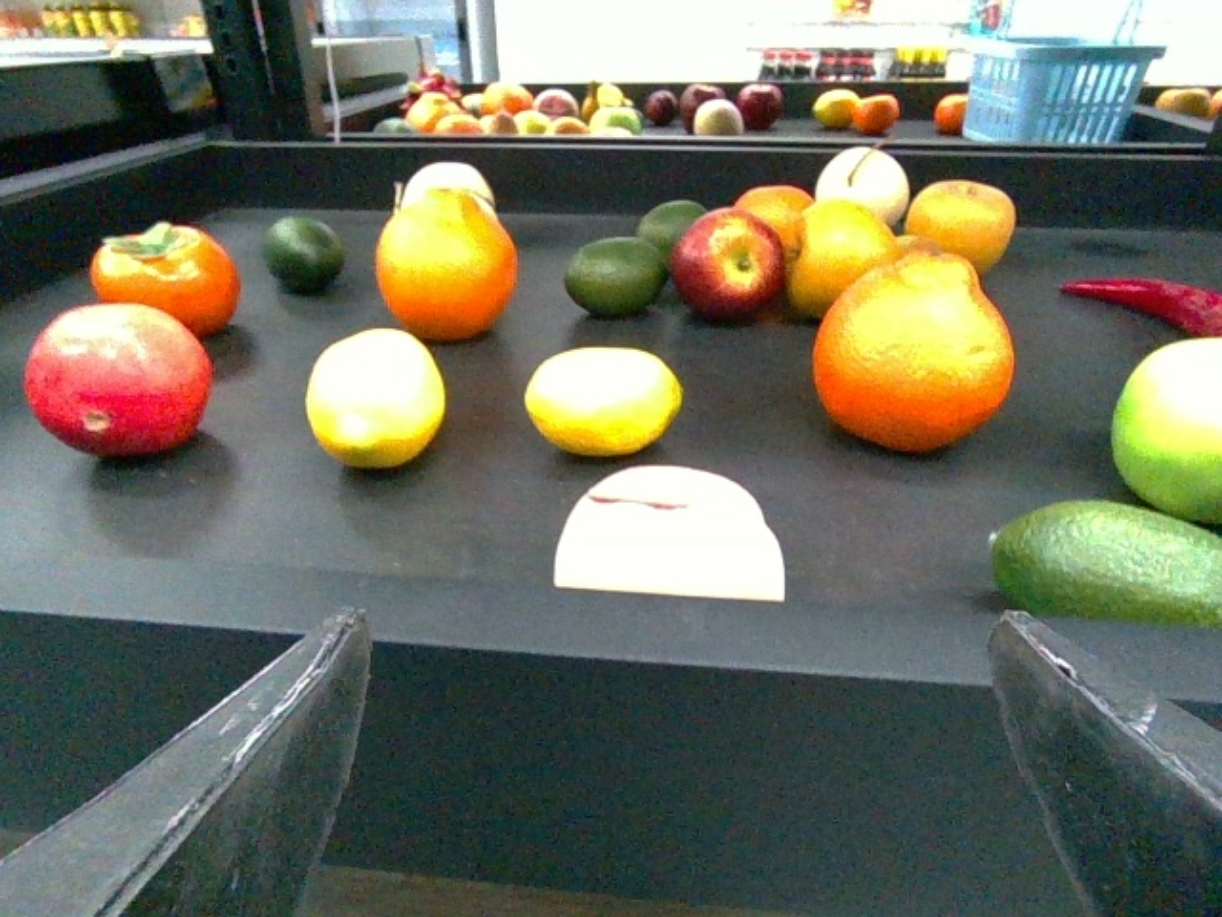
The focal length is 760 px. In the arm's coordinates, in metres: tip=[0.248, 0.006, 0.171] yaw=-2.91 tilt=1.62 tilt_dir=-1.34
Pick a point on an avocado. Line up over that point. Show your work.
Avocado: at (1108, 560)
Spot straight below the gripper: below the image
Offset right in the image ≈ 0.152 m
Offset up in the image ≈ 0.125 m
Image right, in the arm's axes = (cos(yaw), sin(yaw)) = (cos(-2.91), sin(-2.91)) = (-0.973, -0.230)
Image up, in the arm's axes = (-sin(yaw), cos(yaw)) = (0.230, -0.973)
Move = offset right × image right + offset up × image up = 0.152 × (-0.973, -0.230) + 0.125 × (0.230, -0.973) = (-0.119, -0.157) m
New position = tip + move = (0.248, 0.006) + (-0.119, -0.157) = (0.129, -0.151) m
Distance to move = √((-0.119)² + (-0.157)²) = 0.197 m
Lined up before the move (within 0.02 m)? 0.197 ≥ 0.02, so no
